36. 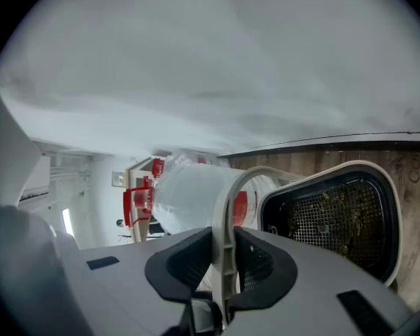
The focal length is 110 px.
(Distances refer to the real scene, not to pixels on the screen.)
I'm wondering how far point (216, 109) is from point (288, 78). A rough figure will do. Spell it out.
One hundred thirty-eight millimetres
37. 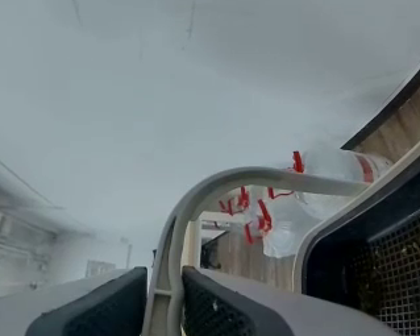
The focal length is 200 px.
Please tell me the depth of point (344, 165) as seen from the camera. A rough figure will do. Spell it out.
Seven hundred sixteen millimetres
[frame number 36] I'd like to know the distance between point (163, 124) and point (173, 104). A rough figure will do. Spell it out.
One hundred twenty-nine millimetres
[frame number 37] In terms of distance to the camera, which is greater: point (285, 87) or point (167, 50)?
Point (285, 87)
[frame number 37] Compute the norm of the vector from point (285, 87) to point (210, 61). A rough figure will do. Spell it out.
Two hundred sixty-four millimetres
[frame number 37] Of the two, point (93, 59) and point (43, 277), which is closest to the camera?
Point (93, 59)
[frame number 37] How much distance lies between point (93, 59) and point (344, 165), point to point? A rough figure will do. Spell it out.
Nine hundred twenty-eight millimetres
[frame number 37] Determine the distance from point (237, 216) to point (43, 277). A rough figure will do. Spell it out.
Three thousand seven hundred thirteen millimetres
